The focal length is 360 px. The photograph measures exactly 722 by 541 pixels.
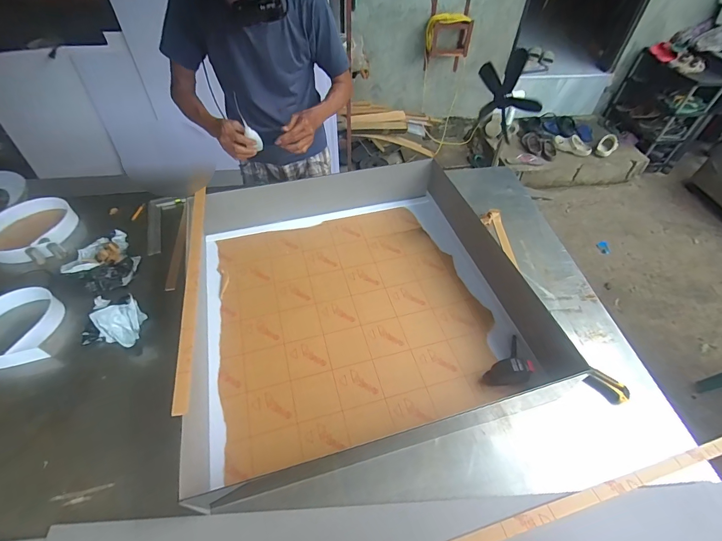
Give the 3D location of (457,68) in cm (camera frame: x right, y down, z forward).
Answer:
(58.0, -121.1, 214.2)

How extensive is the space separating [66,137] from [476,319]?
212.2cm

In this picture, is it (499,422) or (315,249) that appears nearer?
(499,422)

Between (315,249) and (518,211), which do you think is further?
(518,211)

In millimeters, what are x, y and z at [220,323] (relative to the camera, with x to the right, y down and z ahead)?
(-356, 135, 910)

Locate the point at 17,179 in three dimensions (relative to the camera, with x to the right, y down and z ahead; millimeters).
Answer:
(-1193, -316, 1243)

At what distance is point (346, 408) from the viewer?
78.5 cm

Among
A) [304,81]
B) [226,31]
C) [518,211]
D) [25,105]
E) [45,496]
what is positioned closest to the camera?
[45,496]

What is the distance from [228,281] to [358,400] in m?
0.487

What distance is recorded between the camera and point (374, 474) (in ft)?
2.337

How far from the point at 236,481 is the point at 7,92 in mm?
1994

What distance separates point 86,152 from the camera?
1.856 m

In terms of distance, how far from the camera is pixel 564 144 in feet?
7.432

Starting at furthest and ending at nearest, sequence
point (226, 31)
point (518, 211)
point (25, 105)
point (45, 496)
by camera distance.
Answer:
1. point (25, 105)
2. point (518, 211)
3. point (226, 31)
4. point (45, 496)

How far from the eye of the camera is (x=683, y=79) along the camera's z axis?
6.540 ft

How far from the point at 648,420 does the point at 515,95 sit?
1.339m

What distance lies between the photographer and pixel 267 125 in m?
1.097

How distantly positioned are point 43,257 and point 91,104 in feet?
3.673

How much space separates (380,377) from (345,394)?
3.48 inches

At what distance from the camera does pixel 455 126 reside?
2.415m

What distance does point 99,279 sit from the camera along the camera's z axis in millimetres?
940

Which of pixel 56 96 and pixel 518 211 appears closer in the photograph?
pixel 518 211

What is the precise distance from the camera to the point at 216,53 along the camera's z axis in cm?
96.3
